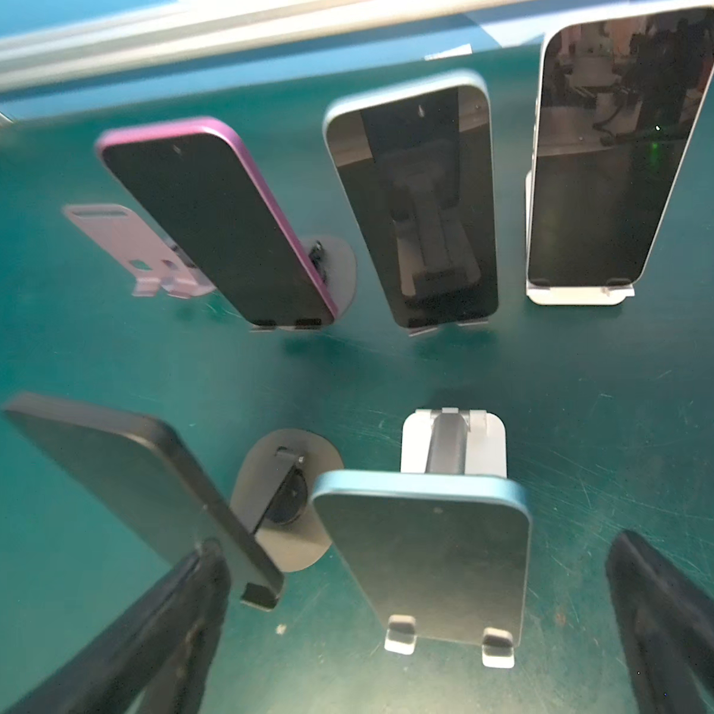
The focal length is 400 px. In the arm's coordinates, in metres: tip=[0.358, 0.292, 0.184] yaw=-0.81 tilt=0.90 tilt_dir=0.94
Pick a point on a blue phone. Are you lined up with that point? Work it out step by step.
Blue phone: at (429, 557)
Spot straight below the gripper: (435, 544)
Offset right in the image ≈ -0.004 m
Offset up in the image ≈ -0.004 m
Image right, in the arm's axes = (cos(yaw), sin(yaw)) = (cos(-0.81), sin(-0.81)) = (0.689, -0.724)
Image up, in the arm's axes = (-sin(yaw), cos(yaw)) = (0.724, 0.689)
Move = offset right * image right + offset up * image up = -0.004 * (0.689, -0.724) + (-0.004) * (0.724, 0.689) = (-0.006, 0.000) m
New position = tip + move = (0.358, 0.292) + (-0.006, 0.000) = (0.352, 0.292) m
Distance to move = sqrt((-0.006)^2 + 0.000^2) = 0.006 m
Lined up (within 0.02 m)? 0.006 < 0.02, so yes
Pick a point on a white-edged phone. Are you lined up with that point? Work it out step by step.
White-edged phone: at (622, 155)
Spot straight below the gripper: (435, 544)
Offset right in the image ≈ 0.095 m
Offset up in the image ≈ 0.161 m
Image right, in the arm's axes = (cos(yaw), sin(yaw)) = (cos(-0.81), sin(-0.81)) = (0.689, -0.724)
Image up, in the arm's axes = (-sin(yaw), cos(yaw)) = (0.724, 0.689)
Move = offset right * image right + offset up * image up = 0.095 * (0.689, -0.724) + 0.161 * (0.724, 0.689) = (0.182, 0.042) m
New position = tip + move = (0.358, 0.292) + (0.182, 0.042) = (0.540, 0.334) m
Distance to move = sqrt(0.182^2 + 0.042^2) = 0.187 m
Lined up (within 0.02 m)? 0.187 >= 0.02, so no
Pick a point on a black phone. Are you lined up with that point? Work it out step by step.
Black phone: at (132, 476)
Spot straight below the gripper: (435, 544)
Offset right in the image ≈ -0.112 m
Offset up in the image ≈ 0.021 m
Image right, in the arm's axes = (cos(yaw), sin(yaw)) = (cos(-0.81), sin(-0.81)) = (0.689, -0.724)
Image up, in the arm's axes = (-sin(yaw), cos(yaw)) = (0.724, 0.689)
Move = offset right * image right + offset up * image up = -0.112 * (0.689, -0.724) + 0.021 * (0.724, 0.689) = (-0.062, 0.096) m
New position = tip + move = (0.358, 0.292) + (-0.062, 0.096) = (0.296, 0.388) m
Distance to move = sqrt((-0.062)^2 + 0.096^2) = 0.114 m
Lined up (within 0.02 m)? 0.114 >= 0.02, so no
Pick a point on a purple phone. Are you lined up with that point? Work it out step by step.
Purple phone: at (218, 222)
Spot straight below the gripper: (435, 544)
Offset right in the image ≈ -0.110 m
Offset up in the image ≈ 0.141 m
Image right, in the arm's axes = (cos(yaw), sin(yaw)) = (cos(-0.81), sin(-0.81)) = (0.689, -0.724)
Image up, in the arm's axes = (-sin(yaw), cos(yaw)) = (0.724, 0.689)
Move = offset right * image right + offset up * image up = -0.110 * (0.689, -0.724) + 0.141 * (0.724, 0.689) = (0.026, 0.177) m
New position = tip + move = (0.358, 0.292) + (0.026, 0.177) = (0.384, 0.469) m
Distance to move = sqrt(0.026^2 + 0.177^2) = 0.179 m
Lined up (within 0.02 m)? 0.179 >= 0.02, so no
